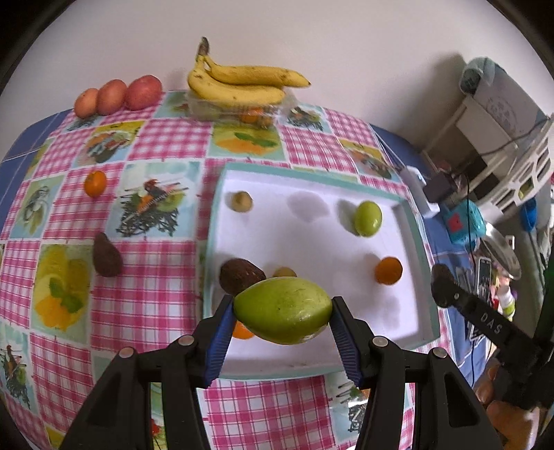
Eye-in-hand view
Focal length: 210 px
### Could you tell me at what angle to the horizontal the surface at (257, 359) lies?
approx. 2 degrees

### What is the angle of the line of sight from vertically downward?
approx. 34 degrees

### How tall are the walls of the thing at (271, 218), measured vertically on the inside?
approx. 22 millimeters

